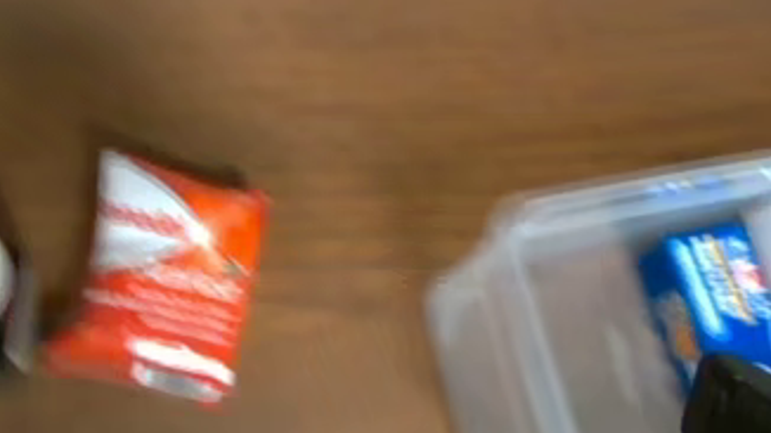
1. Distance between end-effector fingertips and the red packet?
The fingertips are 8.0 inches from the red packet.
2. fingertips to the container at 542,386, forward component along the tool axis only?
About 4.6 inches.
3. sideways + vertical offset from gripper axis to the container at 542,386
Shift 3.1 inches to the right and 4.6 inches down.
